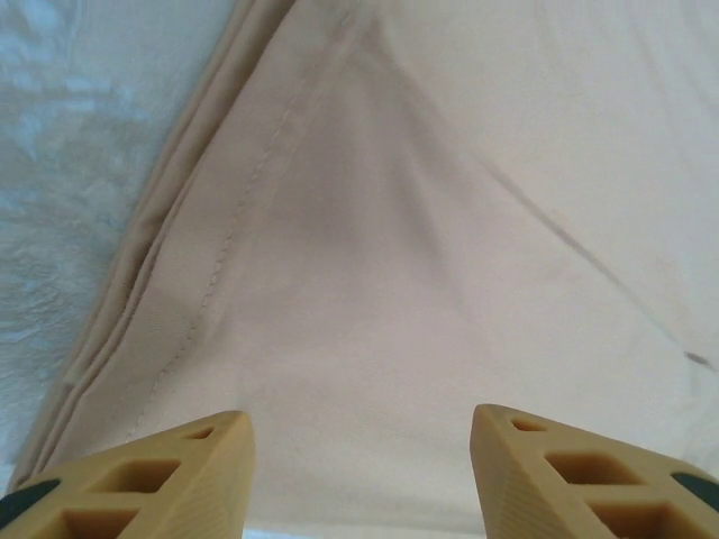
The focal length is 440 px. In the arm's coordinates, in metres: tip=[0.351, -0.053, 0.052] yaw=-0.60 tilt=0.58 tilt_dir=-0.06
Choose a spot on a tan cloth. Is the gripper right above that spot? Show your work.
Tan cloth: at (338, 274)
Spot straight below the gripper: (294, 365)
Error right in the picture ≈ 0.014 m
Error up in the picture ≈ 0.025 m
Picture right, in the arm's axes = (cos(yaw), sin(yaw)) = (cos(-0.60), sin(-0.60)) = (0.825, -0.565)
Picture up, in the arm's axes = (-sin(yaw), cos(yaw)) = (0.565, 0.825)
Move = error right × picture right + error up × picture up = 0.014 × (0.825, -0.565) + 0.025 × (0.565, 0.825) = (0.026, 0.013) m
Target = tip + move = (0.351, -0.053) + (0.026, 0.013) = (0.377, -0.040) m
Length of the move = √(0.026² + 0.013²) = 0.029 m
Lined up (within 0.02 m)? 0.029 ≥ 0.02, so no
